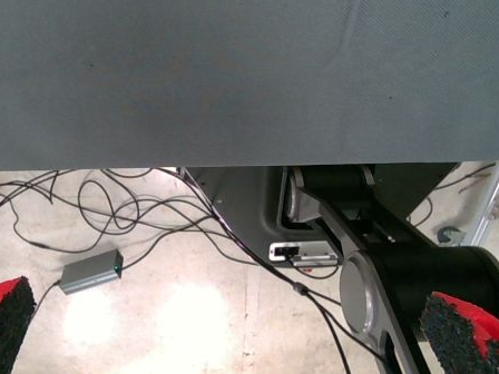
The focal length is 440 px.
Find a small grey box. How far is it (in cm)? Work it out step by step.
Location: (100, 268)
Edge pixels: (60, 281), (123, 261)
Size in the image = √((123 - 60)² + (281 - 261)²) = 66 px
True size ≈ 22.0 cm
Distance from the camera = focal length × true size / size in the image = 440 × 22.0 / 66 = 146.7 cm
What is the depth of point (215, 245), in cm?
146.3
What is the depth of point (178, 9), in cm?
20.0
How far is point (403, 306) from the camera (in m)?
0.504
